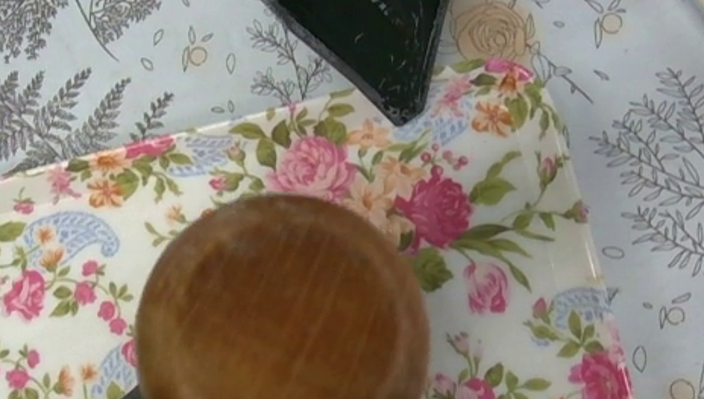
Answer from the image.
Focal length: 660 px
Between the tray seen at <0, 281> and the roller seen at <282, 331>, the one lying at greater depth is the tray.
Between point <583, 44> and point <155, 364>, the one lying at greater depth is point <583, 44>.
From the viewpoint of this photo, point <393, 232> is 24.7cm away.
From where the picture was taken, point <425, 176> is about 25.2cm away.
